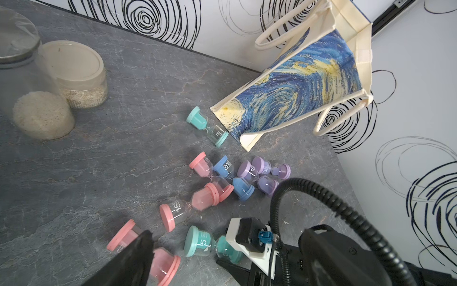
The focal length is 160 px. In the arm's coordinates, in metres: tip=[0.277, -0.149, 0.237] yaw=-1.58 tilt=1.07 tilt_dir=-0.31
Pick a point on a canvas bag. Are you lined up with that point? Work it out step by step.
Canvas bag: pixel (324, 54)
Spot straight below the gripper: (161, 240)
Offset right in the picture ≈ 0.168 m
Offset up in the picture ≈ 0.251 m
Picture right, in the arm's axes = (cos(yaw), sin(yaw)) = (cos(-1.58), sin(-1.58)) = (-0.009, -1.000)
Picture up, in the arm's axes = (-sin(yaw), cos(yaw)) = (1.000, -0.009)
Move = offset right · picture right + offset up · picture up = 0.168 · (-0.009, -1.000) + 0.251 · (1.000, -0.009) = (0.249, -0.170) m
Goal = tip + move = (0.277, -0.149) + (0.249, -0.170) = (0.526, -0.319) m
Length of the move = √(0.249² + (-0.170)²) = 0.301 m
Lined up (within 0.02 m)? 0.301 ≥ 0.02, so no
